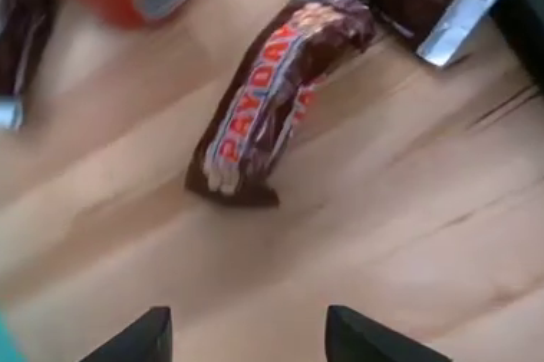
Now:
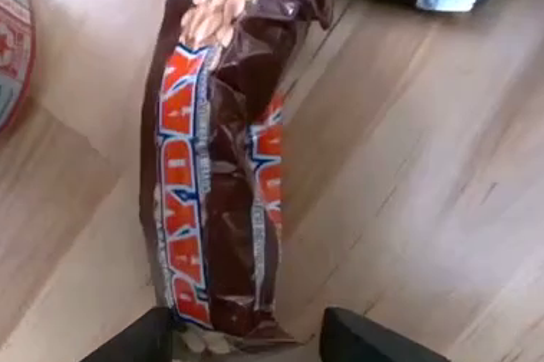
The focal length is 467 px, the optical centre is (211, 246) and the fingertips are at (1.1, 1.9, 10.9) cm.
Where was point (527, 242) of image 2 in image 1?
[418, 200]
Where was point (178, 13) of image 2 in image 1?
[294, 8]
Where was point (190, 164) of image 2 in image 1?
[270, 78]
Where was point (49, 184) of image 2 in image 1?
[162, 70]
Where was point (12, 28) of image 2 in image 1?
out of view
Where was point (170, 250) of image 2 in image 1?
[232, 120]
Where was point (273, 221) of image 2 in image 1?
[289, 137]
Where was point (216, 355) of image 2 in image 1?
[223, 196]
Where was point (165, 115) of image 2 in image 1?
[266, 51]
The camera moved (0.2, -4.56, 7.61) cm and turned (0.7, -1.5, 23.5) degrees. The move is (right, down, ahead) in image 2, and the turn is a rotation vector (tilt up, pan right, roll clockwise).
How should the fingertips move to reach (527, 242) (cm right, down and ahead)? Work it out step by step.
Match in image 1: (418, 200)
Lens distortion: small
With the camera's turn undone = (418, 200) rotated by (-0.7, 1.5, -23.5) degrees = (397, 123)
Shift in x = 397 - 527 = -130 px
Pixels from centre = 397 - 211 = 186 px
Depth = (focal length × move right - pixels from centre × move ahead) / shift = (467 × 0.2 - 186 × 7.61) / (-130) = (93.4 - 1415.46) / (-130) = -1322.06 / (-130) = 10.2 cm
Right of the camera = (x - centre x) × depth / focal length = (527 - 211) × 10.2 / 467 = 6.9 cm
Down from the camera = (y - centre y) × depth / focal length = (242 - 246) × 10.2 / 467 = -0.1 cm
Offset = (right, down, depth) - fingertips = (6.9, -0.1, 10.2) - (1.1, 1.9, 10.9) = (5.8, -2.0, -0.7) cm
Between the fingers? no
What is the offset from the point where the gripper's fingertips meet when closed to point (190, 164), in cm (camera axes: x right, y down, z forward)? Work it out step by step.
Match in image 1: (270, 78)
Lens distortion: small
With the camera's turn undone = (270, 78) rotated by (-0.7, 1.5, -23.5) degrees = (211, 72)
Shift in y = 72 - 164 = -92 px
Pixels from centre = 72 - 246 = -174 px
Depth = (focal length × move down - pixels from centre × move ahead) / shift = (467 × (-4.56) - (-174) × 7.61) / (-92) = (-2129.52 - (-1324.14)) / (-92) = -805.38 / (-92) = 8.8 cm
Right of the camera = (x - centre x) × depth / focal length = (190 - 211) × 8.8 / 467 = -0.4 cm
Down from the camera = (y - centre y) × depth / focal length = (164 - 246) × 8.8 / 467 = -1.5 cm
Offset = (right, down, depth) - fingertips = (-0.4, -1.5, 8.8) - (1.1, 1.9, 10.9) = (-1.5, -3.4, -2.1) cm
Between the fingers? no
